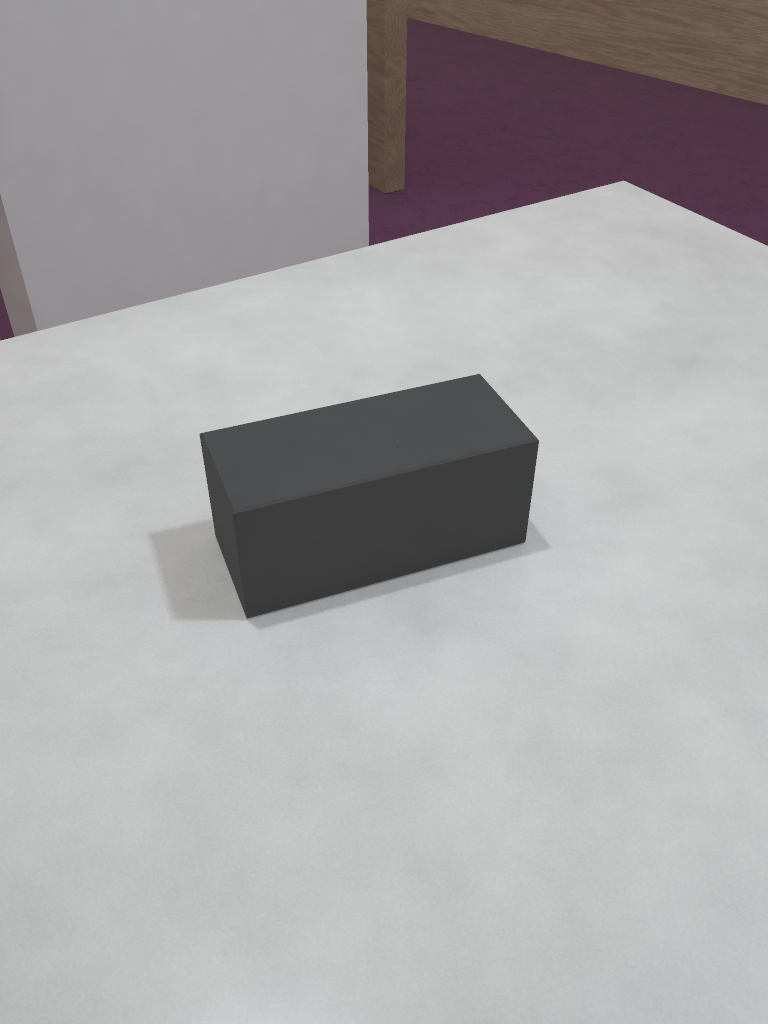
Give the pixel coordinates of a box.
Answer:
[367, 490]

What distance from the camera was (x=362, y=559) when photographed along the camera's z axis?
31.0cm

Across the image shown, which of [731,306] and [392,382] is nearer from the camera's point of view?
[392,382]

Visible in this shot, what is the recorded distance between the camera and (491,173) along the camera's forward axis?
237.1 cm

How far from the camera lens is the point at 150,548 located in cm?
33.4

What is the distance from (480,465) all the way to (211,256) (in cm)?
118.0

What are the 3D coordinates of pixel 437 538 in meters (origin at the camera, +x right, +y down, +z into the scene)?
(0.019, 0.009, 0.317)

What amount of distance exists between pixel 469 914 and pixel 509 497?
0.457 feet

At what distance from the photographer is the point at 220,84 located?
1.249 m

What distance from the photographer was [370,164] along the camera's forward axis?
7.431 ft

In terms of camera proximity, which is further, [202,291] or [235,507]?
[202,291]

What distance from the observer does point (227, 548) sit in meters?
0.311

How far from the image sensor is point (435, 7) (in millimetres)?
3570

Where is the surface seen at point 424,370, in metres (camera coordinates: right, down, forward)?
(0.019, -0.066, 0.428)

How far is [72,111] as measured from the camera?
116.9 centimetres

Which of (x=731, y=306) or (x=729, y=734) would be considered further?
(x=731, y=306)

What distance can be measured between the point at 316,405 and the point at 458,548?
0.116 metres

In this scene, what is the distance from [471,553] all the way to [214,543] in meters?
0.094
